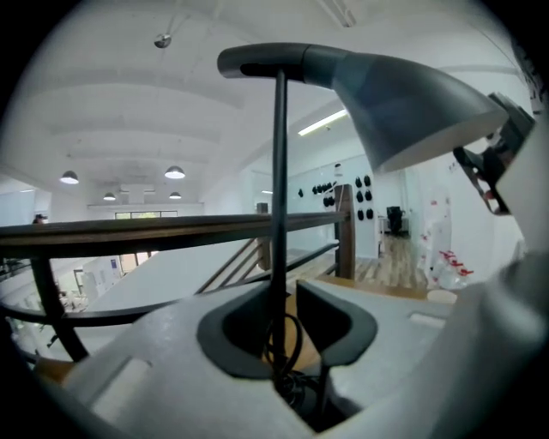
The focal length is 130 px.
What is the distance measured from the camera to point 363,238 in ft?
9.977

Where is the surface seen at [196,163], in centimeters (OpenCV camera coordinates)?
(-339.8, -225.1, 452.4)

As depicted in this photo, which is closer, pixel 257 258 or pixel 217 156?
pixel 257 258

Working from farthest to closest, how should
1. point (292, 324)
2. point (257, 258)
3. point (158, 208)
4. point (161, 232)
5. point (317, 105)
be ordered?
point (158, 208) → point (257, 258) → point (317, 105) → point (292, 324) → point (161, 232)

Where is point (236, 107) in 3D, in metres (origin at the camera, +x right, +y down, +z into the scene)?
(-1.095, -2.827, 2.613)

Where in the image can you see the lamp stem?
[279, 171]

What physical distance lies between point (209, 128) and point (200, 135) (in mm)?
455

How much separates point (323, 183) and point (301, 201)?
3.072 ft

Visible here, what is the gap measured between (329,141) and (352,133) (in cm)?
68.6

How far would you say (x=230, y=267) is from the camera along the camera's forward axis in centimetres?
185.5

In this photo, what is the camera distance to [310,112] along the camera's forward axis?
4.272 ft

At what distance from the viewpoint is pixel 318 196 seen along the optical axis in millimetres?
3834

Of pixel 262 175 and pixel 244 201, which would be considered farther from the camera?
pixel 262 175

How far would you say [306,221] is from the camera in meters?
0.590

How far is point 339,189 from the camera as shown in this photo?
1254 millimetres

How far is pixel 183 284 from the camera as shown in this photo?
1383 millimetres

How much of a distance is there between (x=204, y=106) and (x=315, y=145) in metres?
3.286

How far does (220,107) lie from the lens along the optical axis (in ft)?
8.189
